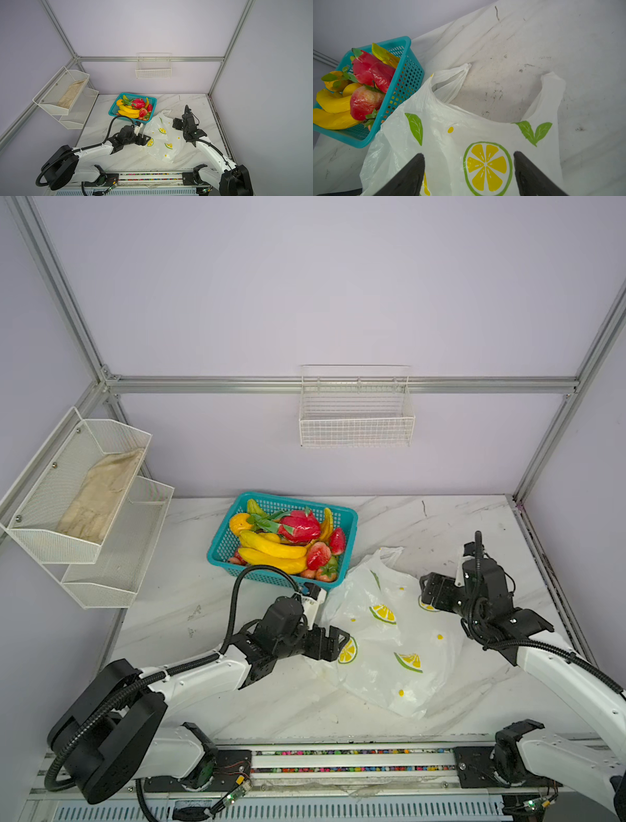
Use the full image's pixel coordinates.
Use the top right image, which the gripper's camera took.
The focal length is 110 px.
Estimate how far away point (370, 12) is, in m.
0.402
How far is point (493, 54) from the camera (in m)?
0.299
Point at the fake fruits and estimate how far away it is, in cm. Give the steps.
Location: (358, 91)
Edge pixels: (360, 120), (370, 90)
Size in pixels = sqrt((370 - 360)**2 + (120 - 90)**2) = 32 px
True size ~ 7.3 cm
Depth = focal length * true size / size in pixels = 110 * 7.3 / 32 = 25.1 cm
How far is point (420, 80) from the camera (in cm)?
34.7
